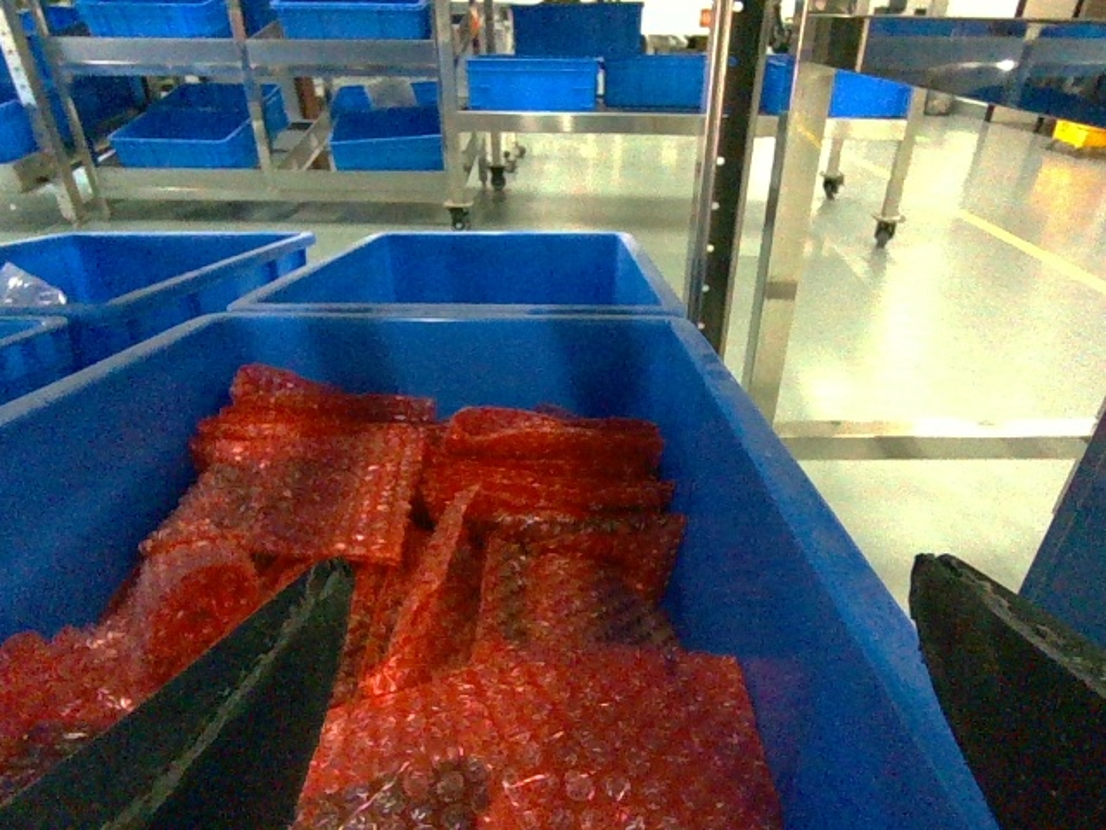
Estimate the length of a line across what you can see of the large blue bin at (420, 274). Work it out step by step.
Real span ~ 34.9 cm
Edge pixels: (291, 274), (659, 274)
Apparent span = 659 - 291 = 368 px
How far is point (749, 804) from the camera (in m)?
0.209
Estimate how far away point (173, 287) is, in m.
0.609
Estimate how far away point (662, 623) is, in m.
0.393
